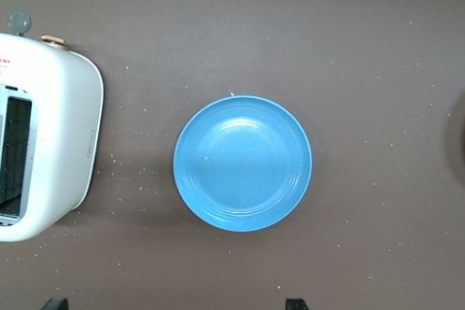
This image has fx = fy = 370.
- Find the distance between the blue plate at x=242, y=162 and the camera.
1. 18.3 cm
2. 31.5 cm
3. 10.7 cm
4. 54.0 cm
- 4
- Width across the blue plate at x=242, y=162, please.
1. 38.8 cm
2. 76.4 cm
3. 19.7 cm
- 3
